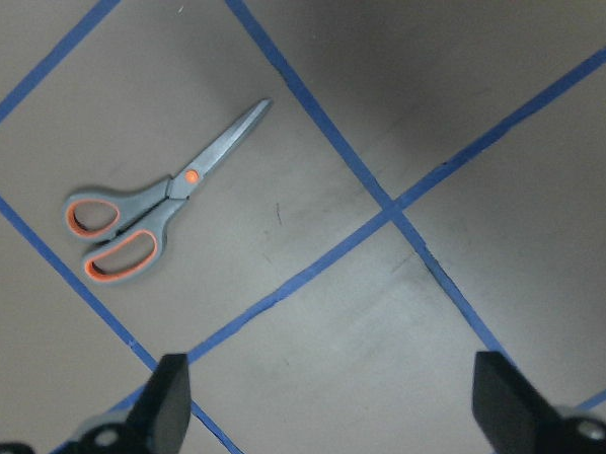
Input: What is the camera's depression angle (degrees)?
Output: 77 deg.
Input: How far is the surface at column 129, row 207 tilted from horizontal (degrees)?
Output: 7 deg.
